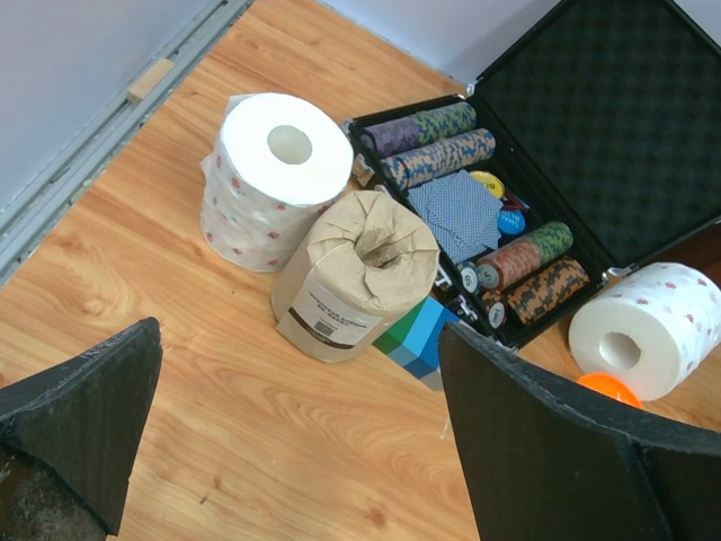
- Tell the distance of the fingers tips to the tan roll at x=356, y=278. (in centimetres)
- 19.8 cm
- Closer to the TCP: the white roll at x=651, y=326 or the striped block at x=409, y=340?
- The striped block
